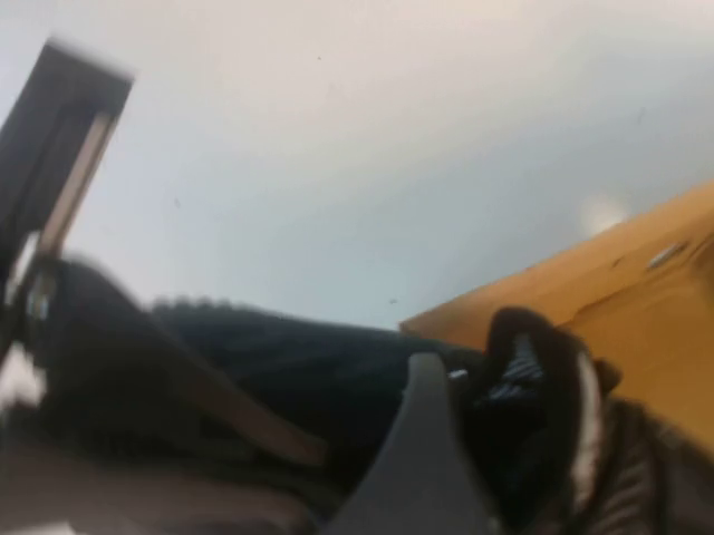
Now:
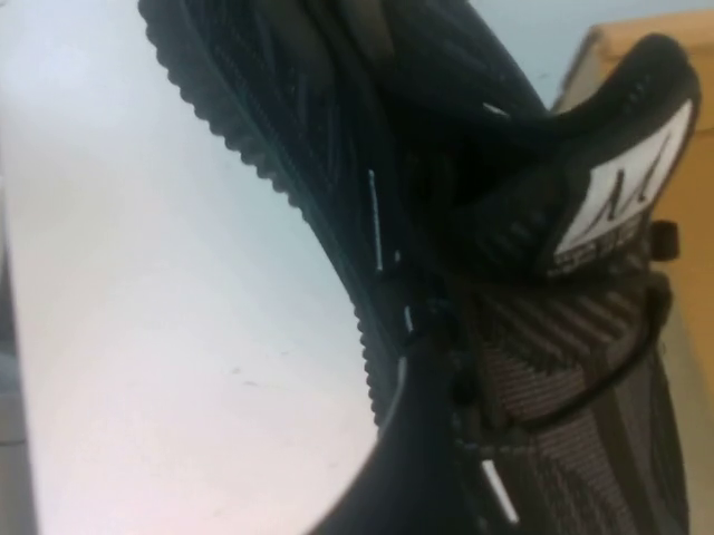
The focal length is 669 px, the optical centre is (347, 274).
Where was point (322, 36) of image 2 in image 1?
moved
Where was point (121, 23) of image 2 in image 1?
out of view
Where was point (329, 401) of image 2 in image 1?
out of view
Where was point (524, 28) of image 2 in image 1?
[364, 248]
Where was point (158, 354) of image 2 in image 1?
out of view
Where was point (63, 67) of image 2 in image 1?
out of view
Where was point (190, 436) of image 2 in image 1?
out of view
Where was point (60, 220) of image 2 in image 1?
out of view
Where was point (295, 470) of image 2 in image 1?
out of view
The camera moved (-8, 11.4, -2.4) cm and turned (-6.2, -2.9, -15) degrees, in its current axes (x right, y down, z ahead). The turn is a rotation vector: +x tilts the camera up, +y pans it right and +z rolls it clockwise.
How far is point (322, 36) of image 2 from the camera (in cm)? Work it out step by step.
Same point in image 1: it moved, so can't triangulate
Estimated depth ≈ 15.4 cm
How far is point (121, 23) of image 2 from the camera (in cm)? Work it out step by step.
Same point in image 1: out of view, so can't triangulate
Estimated depth ≈ 48.0 cm
